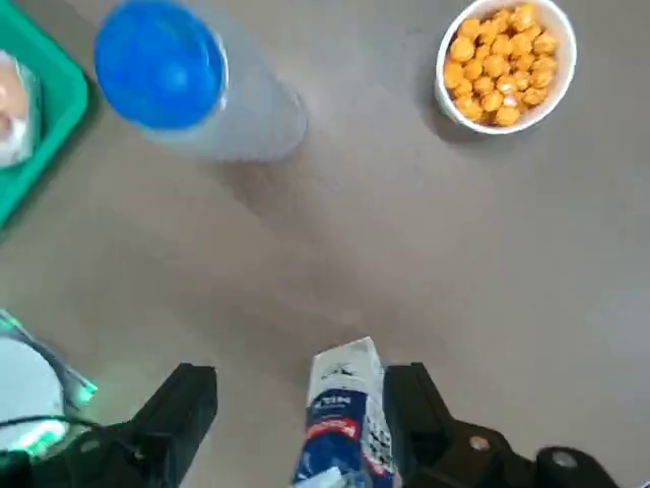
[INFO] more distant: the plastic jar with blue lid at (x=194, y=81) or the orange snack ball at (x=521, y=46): The orange snack ball
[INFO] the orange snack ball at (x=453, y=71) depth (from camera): 34.6 centimetres
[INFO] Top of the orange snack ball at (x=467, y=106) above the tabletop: 5.9 centimetres
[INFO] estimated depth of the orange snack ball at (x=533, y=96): 35.1 centimetres
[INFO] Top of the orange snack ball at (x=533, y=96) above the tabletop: 5.9 centimetres
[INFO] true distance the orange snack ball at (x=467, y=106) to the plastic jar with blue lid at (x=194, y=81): 26.1 centimetres
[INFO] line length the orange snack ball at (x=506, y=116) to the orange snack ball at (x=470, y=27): 8.2 centimetres
